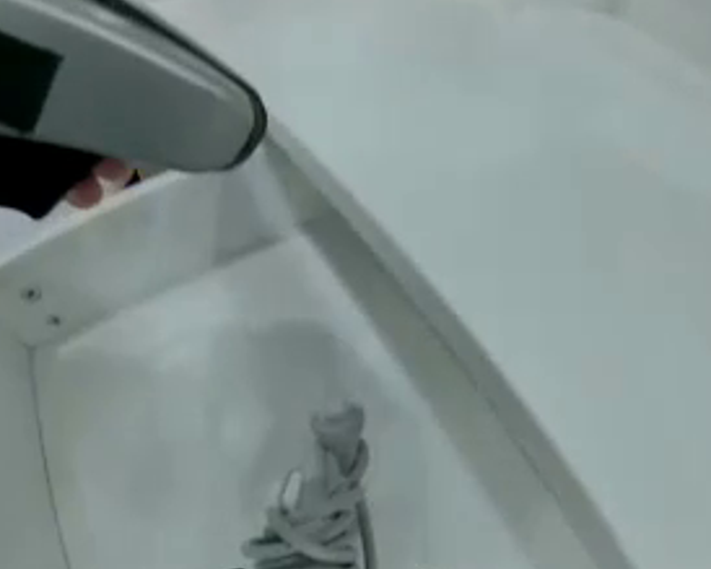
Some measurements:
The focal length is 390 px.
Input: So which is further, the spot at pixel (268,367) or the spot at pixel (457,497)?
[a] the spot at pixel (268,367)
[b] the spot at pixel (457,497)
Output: a
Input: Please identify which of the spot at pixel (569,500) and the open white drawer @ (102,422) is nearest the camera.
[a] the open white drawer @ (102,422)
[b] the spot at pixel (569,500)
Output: b
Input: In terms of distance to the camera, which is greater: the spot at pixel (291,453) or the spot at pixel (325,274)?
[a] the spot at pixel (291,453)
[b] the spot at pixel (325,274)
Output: b
